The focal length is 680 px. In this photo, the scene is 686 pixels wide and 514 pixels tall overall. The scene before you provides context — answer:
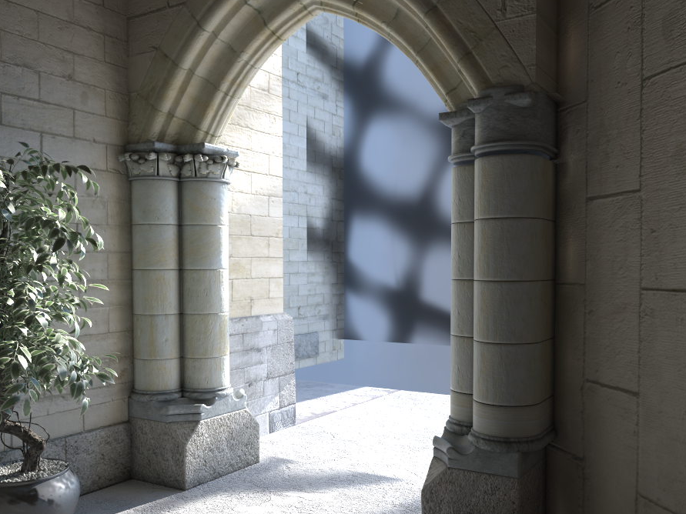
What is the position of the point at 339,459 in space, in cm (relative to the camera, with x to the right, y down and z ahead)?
(-2, 117, 386)

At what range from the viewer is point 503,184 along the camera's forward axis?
2.50 meters

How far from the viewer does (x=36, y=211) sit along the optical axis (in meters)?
2.56

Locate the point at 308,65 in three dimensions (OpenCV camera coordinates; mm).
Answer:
(-261, -1450, 5291)

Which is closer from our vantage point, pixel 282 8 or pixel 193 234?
pixel 282 8

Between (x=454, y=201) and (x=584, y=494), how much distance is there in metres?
1.24

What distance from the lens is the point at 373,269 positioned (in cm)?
497

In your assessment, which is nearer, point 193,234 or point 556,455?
point 556,455

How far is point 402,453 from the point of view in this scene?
3978mm

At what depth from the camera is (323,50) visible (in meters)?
5.22

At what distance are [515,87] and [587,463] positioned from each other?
1.41 meters

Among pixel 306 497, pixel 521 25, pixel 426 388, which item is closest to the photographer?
pixel 521 25

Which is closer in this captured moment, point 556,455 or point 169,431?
point 556,455

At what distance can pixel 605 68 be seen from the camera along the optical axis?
2418 millimetres

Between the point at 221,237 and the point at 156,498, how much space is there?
134cm

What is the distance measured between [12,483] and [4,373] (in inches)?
16.6

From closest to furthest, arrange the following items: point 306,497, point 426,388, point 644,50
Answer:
point 644,50
point 306,497
point 426,388

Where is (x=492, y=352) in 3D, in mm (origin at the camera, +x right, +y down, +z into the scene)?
(556, 357, 2508)

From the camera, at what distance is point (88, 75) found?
3.41 metres

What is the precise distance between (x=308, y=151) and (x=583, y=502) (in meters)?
3.48

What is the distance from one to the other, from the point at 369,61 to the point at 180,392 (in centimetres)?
278

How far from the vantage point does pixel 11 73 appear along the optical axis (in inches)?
121

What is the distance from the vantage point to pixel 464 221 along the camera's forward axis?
275 cm
